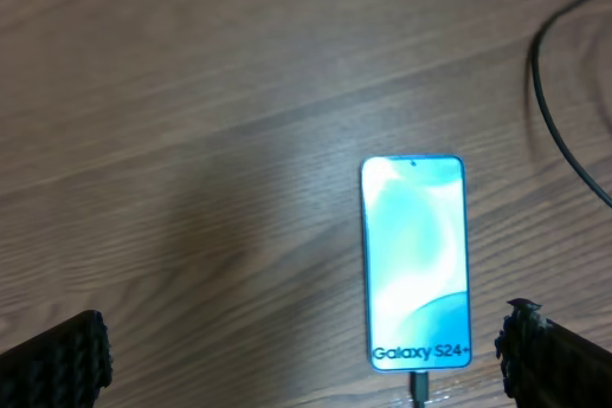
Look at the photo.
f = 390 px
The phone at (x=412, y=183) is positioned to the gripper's right.
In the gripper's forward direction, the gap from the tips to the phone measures 7.4 in.
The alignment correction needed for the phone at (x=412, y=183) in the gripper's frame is 3.5 in right and 1.7 in down.
